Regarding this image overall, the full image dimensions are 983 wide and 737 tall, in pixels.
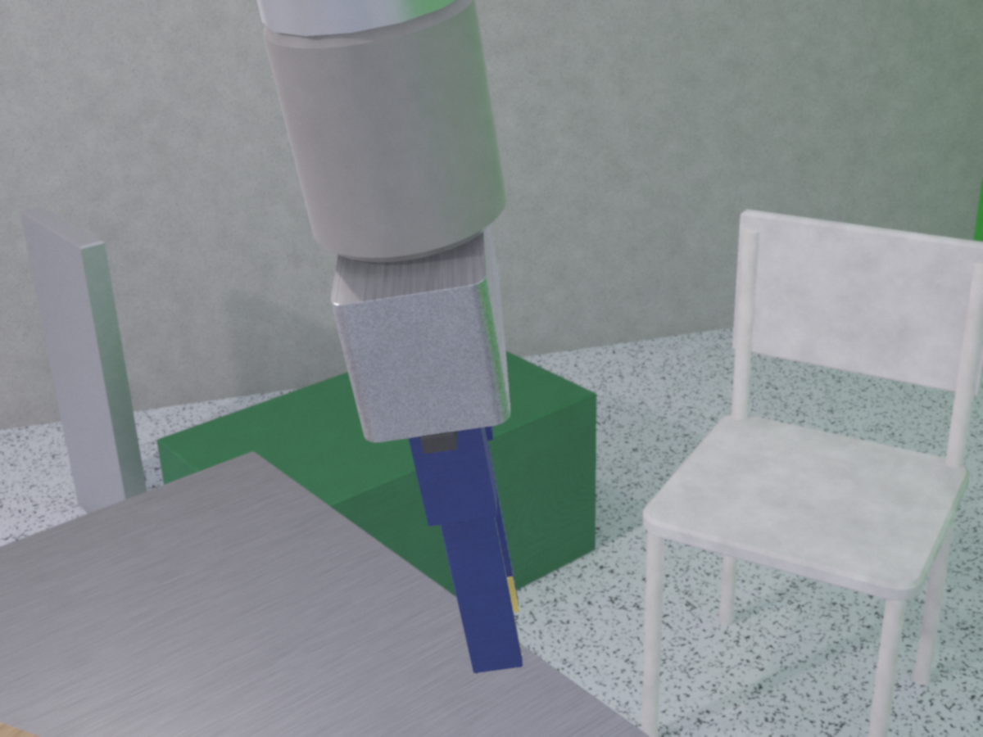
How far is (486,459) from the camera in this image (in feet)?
1.25

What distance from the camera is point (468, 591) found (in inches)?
16.60

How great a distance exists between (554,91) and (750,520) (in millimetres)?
1695

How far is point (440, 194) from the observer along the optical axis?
13.29 inches

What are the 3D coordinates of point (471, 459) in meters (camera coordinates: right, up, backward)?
(-0.006, -0.028, -0.380)

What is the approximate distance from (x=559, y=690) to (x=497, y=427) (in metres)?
1.55

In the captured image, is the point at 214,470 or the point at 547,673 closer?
the point at 547,673

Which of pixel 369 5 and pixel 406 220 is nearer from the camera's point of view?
pixel 369 5

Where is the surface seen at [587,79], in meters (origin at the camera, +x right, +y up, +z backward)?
(0.258, 0.775, -3.346)

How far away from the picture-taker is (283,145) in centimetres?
320.6

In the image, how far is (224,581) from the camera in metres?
1.02

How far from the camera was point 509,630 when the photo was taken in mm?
431

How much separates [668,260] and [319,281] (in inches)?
40.01

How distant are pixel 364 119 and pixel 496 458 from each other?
2122 mm

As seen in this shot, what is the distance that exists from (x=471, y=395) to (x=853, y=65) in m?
3.46

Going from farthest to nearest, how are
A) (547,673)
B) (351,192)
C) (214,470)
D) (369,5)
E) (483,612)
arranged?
(214,470) > (547,673) > (483,612) > (351,192) > (369,5)

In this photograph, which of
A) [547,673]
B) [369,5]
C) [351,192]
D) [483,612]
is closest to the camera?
[369,5]

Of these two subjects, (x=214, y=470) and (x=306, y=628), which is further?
(x=214, y=470)

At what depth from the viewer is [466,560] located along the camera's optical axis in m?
0.41

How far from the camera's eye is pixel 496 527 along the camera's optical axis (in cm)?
40.8

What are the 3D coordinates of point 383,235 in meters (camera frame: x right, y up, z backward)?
(-0.029, 0.036, -0.341)

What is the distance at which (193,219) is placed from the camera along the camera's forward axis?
3.23 m

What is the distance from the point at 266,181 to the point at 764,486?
1699mm
